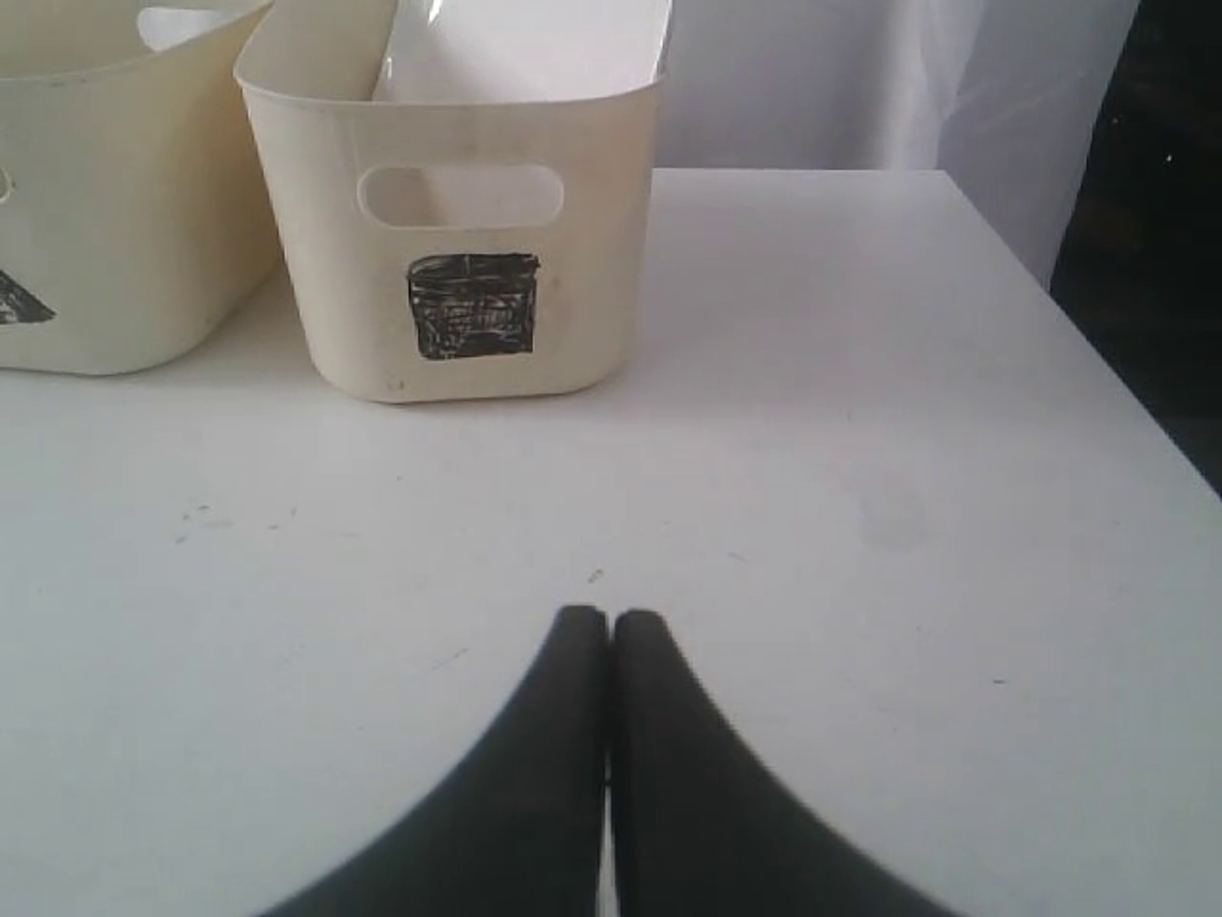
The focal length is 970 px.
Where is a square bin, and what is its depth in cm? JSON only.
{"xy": [461, 230], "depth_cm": 38.5}
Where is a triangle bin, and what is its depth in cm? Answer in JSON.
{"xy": [94, 191], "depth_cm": 41.3}
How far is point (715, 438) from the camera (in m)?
0.426
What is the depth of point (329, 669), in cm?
31.7
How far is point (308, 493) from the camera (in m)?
0.390
